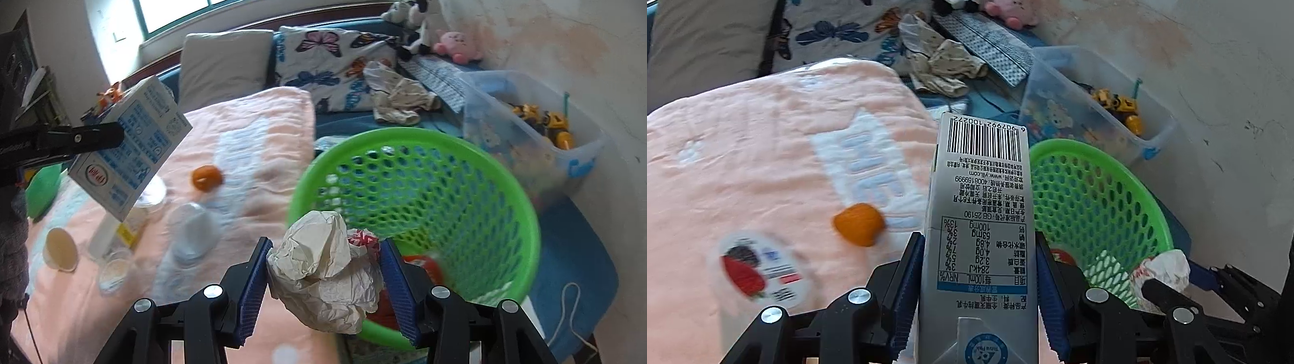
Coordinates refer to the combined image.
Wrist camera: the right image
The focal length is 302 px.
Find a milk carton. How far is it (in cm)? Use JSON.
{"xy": [978, 247], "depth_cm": 10.2}
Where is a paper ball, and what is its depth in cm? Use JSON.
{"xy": [1162, 267], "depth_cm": 18.8}
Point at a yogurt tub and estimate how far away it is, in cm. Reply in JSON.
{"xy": [760, 267], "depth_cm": 17.2}
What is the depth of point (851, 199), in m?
0.288
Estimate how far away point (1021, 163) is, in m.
0.123
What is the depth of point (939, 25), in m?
1.157
